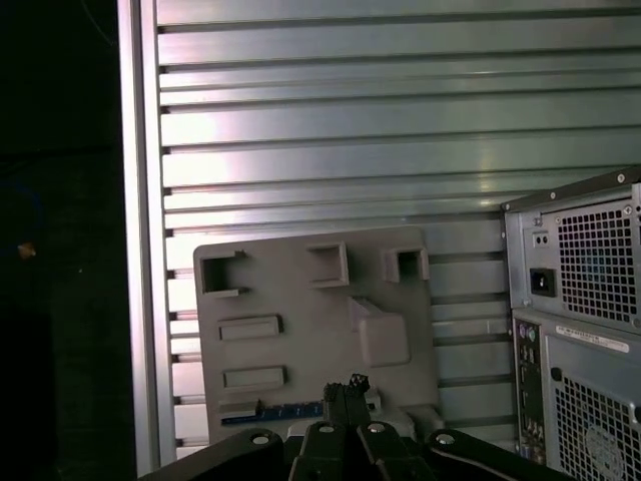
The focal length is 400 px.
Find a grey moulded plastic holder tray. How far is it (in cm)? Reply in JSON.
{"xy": [301, 302], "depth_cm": 37.2}
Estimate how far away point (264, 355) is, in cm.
37.0
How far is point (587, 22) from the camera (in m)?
0.390
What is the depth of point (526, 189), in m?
0.386
